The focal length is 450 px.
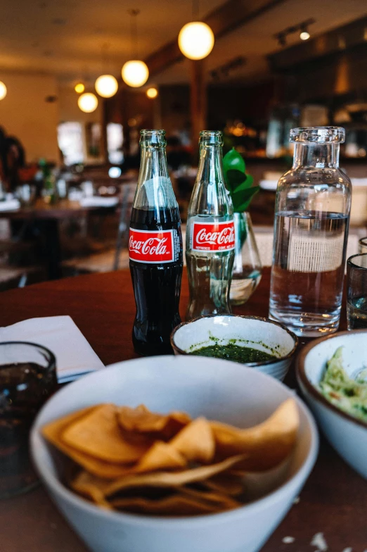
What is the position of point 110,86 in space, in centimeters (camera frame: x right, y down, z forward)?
(-90, -236, 561)

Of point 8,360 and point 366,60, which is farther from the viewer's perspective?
point 366,60

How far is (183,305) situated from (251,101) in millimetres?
11998

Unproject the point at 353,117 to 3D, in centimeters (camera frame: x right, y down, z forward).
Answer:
(287, -268, 764)

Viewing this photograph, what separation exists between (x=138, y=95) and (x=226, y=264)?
44.1ft

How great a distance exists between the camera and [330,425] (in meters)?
0.42

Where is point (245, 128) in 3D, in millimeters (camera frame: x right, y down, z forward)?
(1637, -3920, 12016)

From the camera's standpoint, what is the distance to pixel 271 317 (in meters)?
0.87

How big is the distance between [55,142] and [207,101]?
14.0 ft

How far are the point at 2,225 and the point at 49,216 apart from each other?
0.61 m

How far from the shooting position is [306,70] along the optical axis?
813 cm

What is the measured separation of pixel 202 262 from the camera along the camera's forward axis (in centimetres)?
83

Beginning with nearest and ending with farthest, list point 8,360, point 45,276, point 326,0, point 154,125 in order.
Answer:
point 8,360 < point 45,276 < point 326,0 < point 154,125

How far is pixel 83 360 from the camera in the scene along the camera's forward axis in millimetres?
671

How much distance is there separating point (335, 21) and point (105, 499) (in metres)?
7.07

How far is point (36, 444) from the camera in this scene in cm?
35

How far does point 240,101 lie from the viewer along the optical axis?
12.2 m

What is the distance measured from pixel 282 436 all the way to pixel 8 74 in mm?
12081

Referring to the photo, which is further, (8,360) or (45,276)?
(45,276)

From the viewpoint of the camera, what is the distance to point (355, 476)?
1.53 ft

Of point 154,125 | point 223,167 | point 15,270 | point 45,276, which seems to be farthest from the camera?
point 154,125

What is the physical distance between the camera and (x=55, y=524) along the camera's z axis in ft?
1.35

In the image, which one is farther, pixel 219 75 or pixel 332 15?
pixel 219 75
